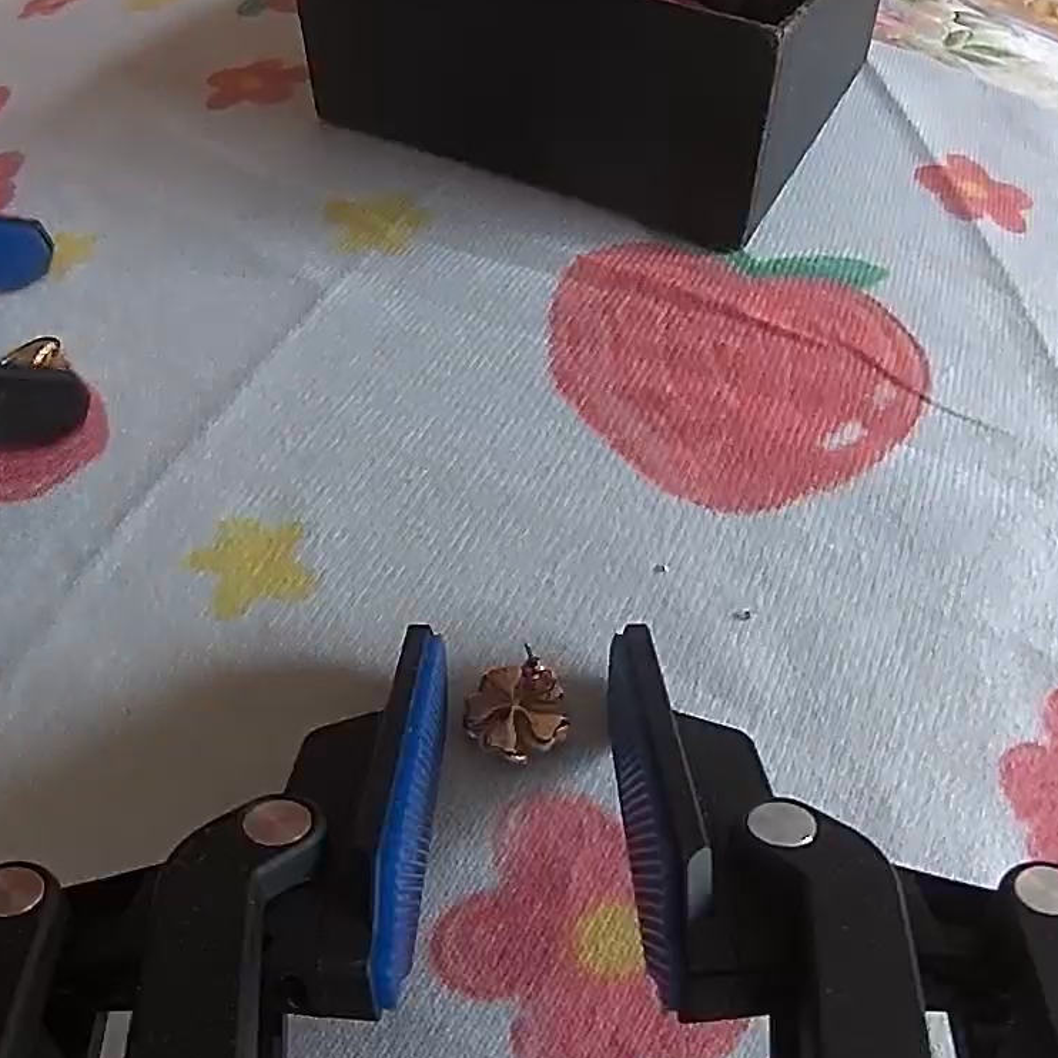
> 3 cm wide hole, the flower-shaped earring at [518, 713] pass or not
Yes.
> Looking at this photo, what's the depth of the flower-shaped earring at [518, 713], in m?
0.121 m.
